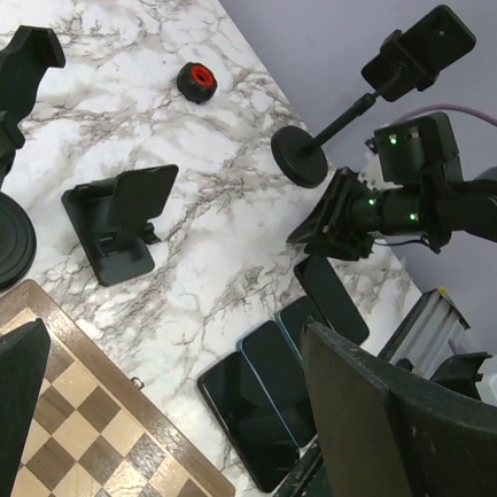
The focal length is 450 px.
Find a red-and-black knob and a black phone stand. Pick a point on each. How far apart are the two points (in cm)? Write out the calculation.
Red-and-black knob: at (195, 79), depth: about 63.7 cm
Black phone stand: at (111, 211), depth: about 41.8 cm
Difference in the image plane: about 23.4 cm
Depth difference = 63.7 - 41.8 = 21.9 cm
Total distance = sqrt(difference in the image plane^2 + depth difference^2) = sqrt(23.4^2 + 21.9^2) = 32.0 cm
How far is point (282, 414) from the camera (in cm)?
52.5
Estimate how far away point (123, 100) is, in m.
0.590
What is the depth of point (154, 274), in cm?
51.4
